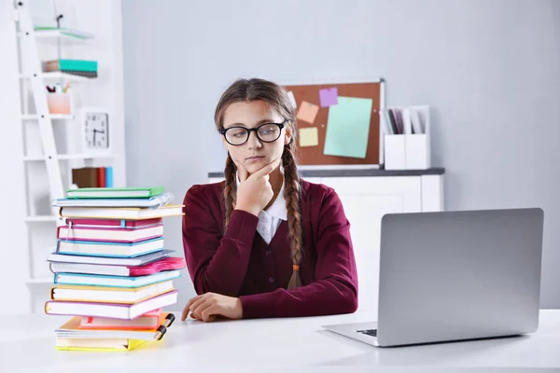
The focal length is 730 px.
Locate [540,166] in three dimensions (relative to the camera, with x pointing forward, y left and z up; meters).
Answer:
(3.81, -1.36, 0.10)

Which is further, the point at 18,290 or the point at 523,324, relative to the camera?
the point at 18,290

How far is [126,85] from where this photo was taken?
14.0 feet

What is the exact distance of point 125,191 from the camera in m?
1.28

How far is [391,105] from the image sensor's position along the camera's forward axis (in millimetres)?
3943

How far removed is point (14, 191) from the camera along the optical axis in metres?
3.64

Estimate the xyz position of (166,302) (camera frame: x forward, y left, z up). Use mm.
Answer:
(1352, 210, -215)

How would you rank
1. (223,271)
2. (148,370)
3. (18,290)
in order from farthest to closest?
1. (18,290)
2. (223,271)
3. (148,370)

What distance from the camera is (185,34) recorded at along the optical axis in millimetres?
4215

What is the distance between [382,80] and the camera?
394cm

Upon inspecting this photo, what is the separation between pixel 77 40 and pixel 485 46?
84.6 inches

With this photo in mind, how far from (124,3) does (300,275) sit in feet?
9.45

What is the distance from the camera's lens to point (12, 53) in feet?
11.7

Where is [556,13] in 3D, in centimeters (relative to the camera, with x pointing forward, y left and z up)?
(377, -143, 89)

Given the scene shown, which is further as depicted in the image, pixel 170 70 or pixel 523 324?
pixel 170 70

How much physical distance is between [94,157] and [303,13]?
1.39 m

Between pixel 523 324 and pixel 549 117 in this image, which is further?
pixel 549 117

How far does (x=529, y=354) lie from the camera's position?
119 centimetres

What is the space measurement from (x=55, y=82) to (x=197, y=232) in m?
2.25

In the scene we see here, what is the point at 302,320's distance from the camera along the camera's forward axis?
1.50 meters

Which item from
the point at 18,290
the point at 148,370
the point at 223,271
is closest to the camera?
the point at 148,370

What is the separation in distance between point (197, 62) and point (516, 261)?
125 inches

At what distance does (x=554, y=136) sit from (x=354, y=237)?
120 centimetres
